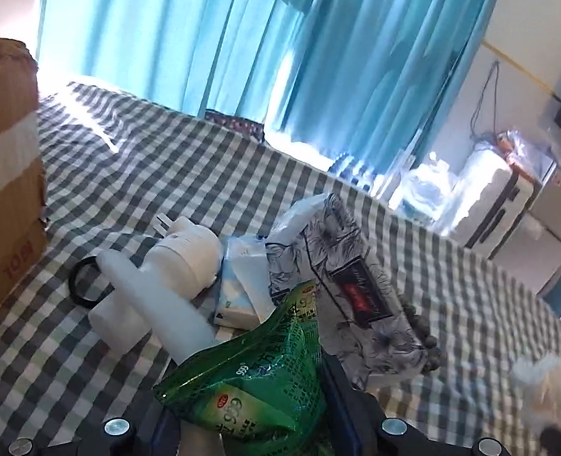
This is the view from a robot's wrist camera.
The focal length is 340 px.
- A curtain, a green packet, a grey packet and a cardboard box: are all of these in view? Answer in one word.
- Yes
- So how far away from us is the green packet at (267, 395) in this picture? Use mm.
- 89 millimeters
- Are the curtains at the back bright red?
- No, they are light blue.
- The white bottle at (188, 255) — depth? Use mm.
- 199 millimeters
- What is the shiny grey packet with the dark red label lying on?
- The grey packet is lying on a checkered cloth.
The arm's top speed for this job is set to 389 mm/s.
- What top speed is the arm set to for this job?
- 389 mm/s
